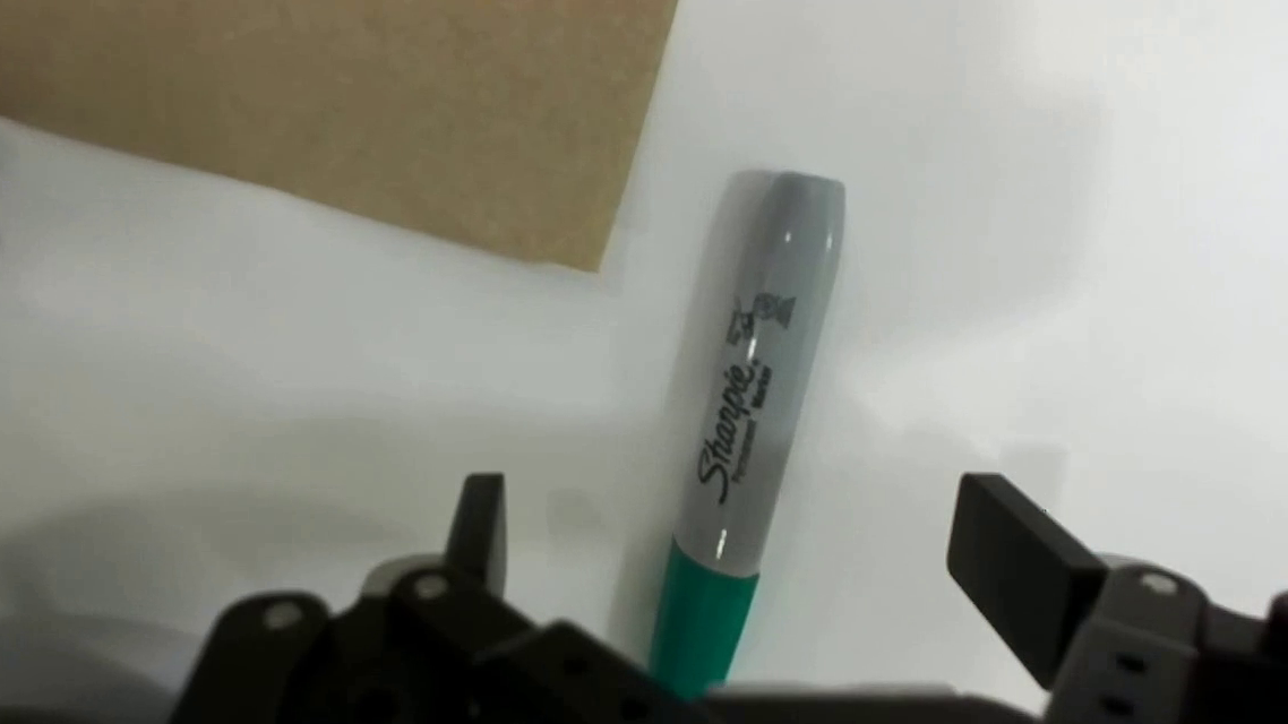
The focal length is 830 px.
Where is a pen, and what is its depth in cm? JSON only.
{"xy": [792, 250], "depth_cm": 16.7}
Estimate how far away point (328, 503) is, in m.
0.20
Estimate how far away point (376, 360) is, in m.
0.18
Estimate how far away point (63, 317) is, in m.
0.18
